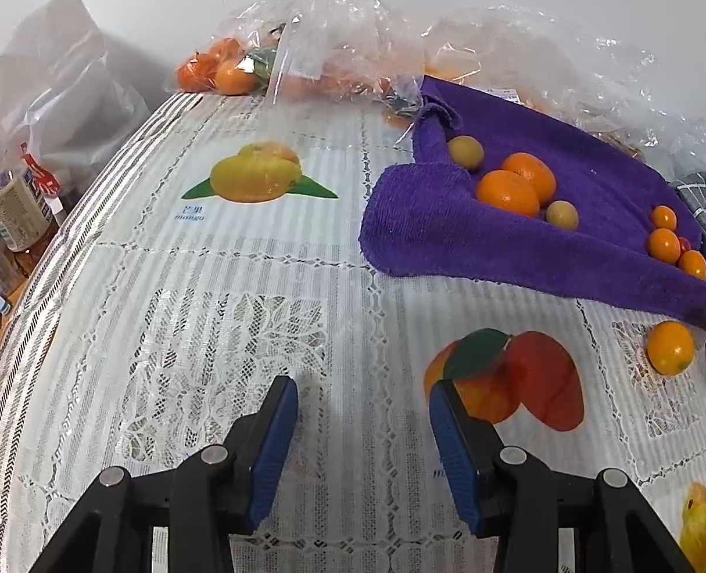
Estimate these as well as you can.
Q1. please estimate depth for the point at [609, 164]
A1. 30.3 centimeters

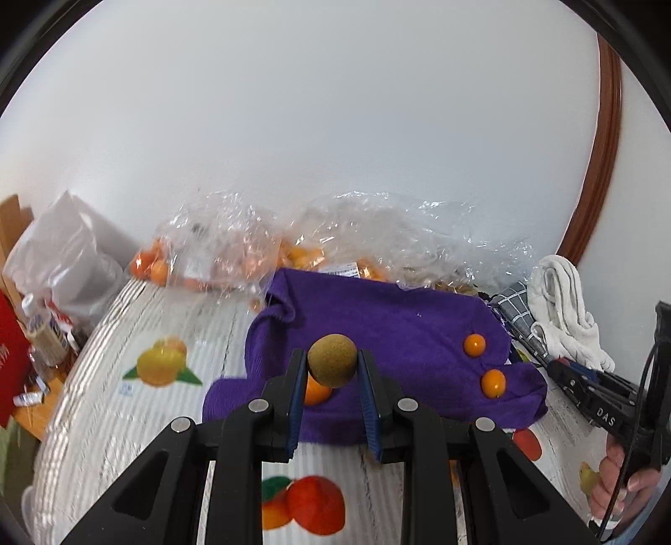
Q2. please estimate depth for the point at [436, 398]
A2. 24.2 centimeters

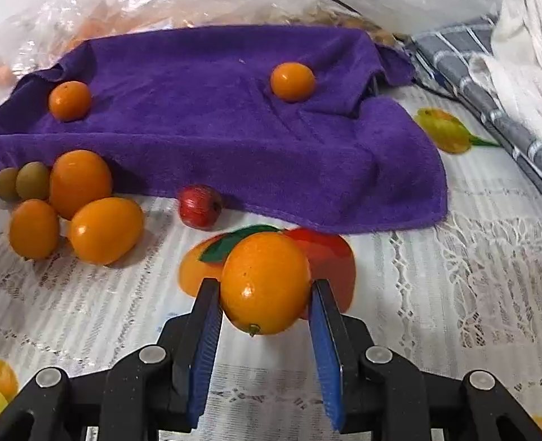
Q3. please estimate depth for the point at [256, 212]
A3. 18.4 centimeters

